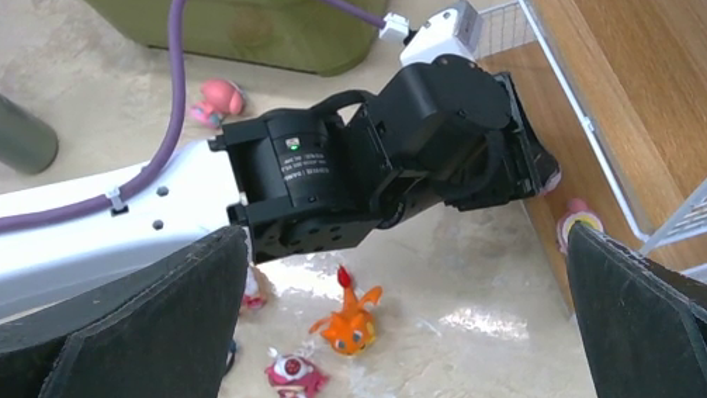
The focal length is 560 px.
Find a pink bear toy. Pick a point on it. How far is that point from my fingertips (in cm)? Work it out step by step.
Where the fingertips would meet: at (403, 236), depth ~ 14.9 cm
Pink bear toy: at (224, 99), depth ~ 61.1 cm
Forward = object depth - fingertip depth = 61.1 - 14.9 = 46.2 cm
Right of the fingertips ~ -20.3 cm
Down from the fingertips ~ -9.6 cm
Total distance = sqrt(forward**2 + right**2 + down**2) = sqrt(46.2**2 + (-20.3)**2 + (-9.6)**2) = 51.4 cm
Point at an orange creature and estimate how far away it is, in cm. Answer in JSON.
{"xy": [349, 331], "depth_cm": 46.5}
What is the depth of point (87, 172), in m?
0.635
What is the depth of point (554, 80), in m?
0.587
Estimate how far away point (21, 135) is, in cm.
60.0
